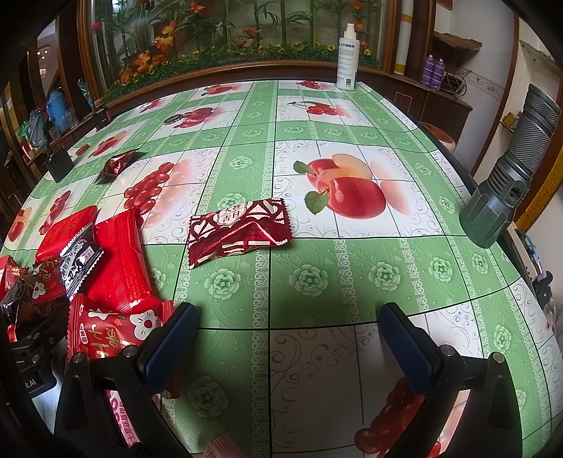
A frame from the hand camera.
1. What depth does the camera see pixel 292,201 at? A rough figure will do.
16 centimeters
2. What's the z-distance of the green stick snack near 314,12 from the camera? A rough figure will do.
no green stick snack in view
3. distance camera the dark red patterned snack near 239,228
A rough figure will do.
13 centimeters
